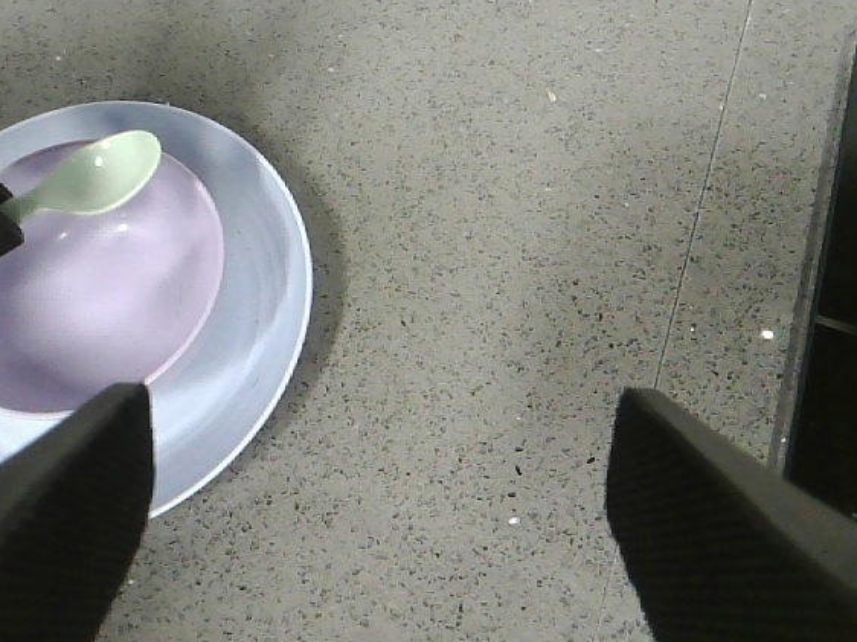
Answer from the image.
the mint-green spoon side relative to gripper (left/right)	Left.
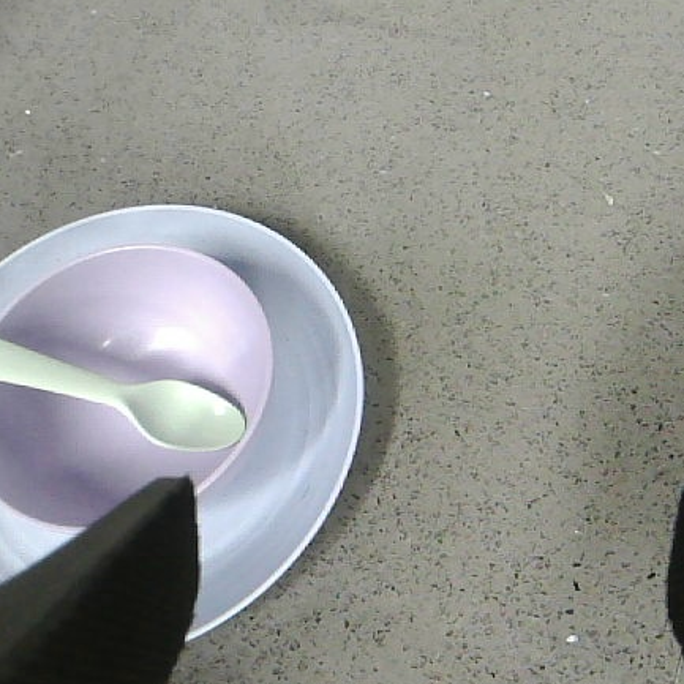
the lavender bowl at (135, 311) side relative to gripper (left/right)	Left.
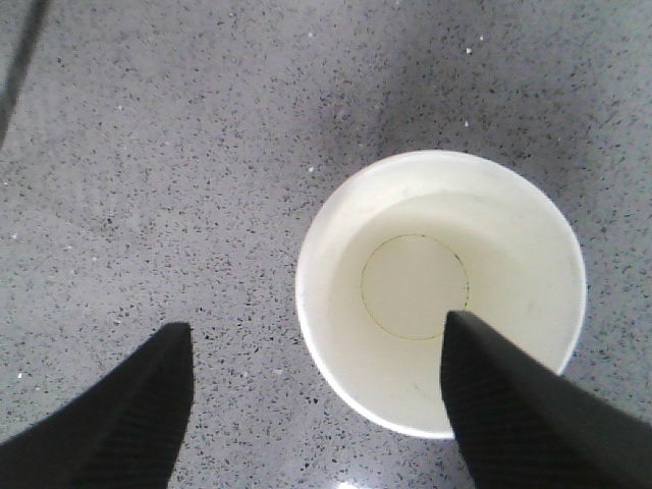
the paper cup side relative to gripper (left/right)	Right.
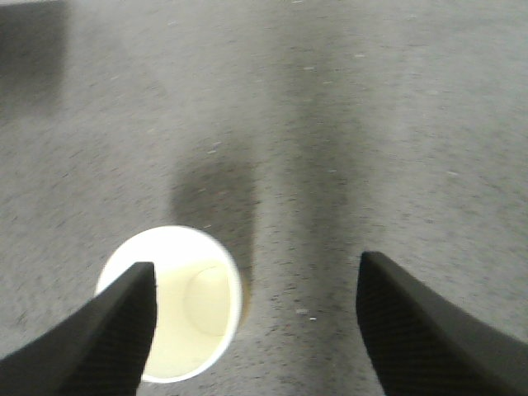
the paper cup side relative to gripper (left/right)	Left.
